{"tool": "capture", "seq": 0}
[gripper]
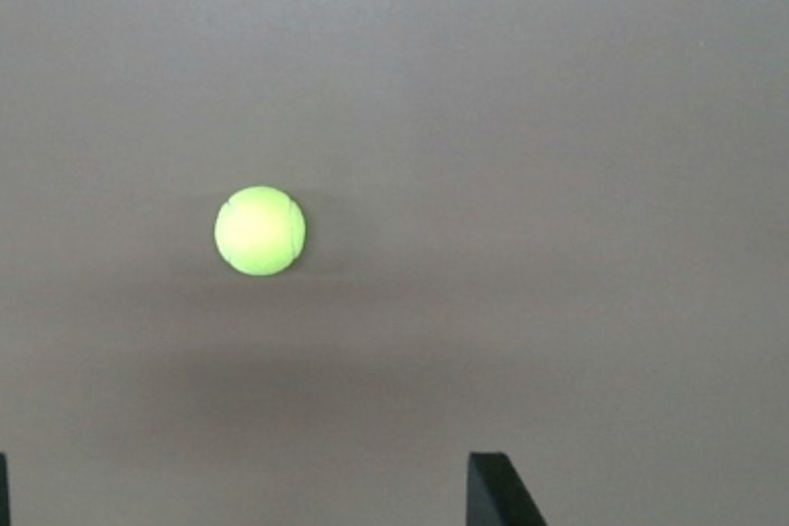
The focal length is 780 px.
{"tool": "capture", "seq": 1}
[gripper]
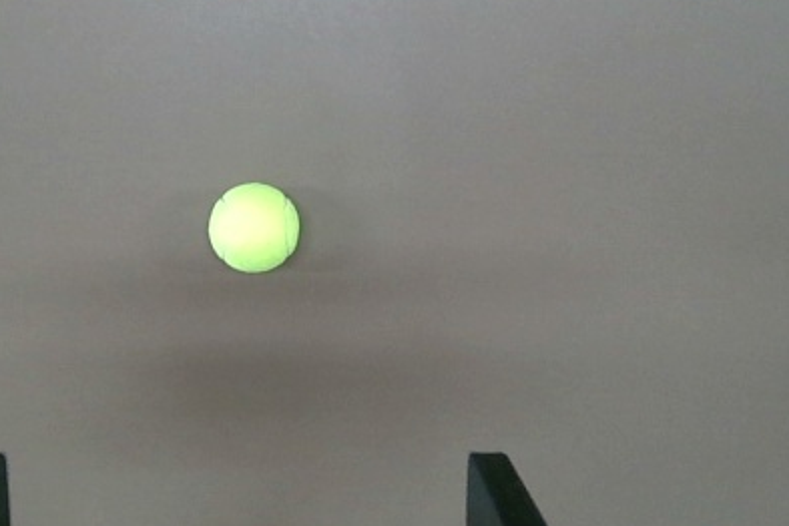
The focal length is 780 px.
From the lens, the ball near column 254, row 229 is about 56.0cm away.
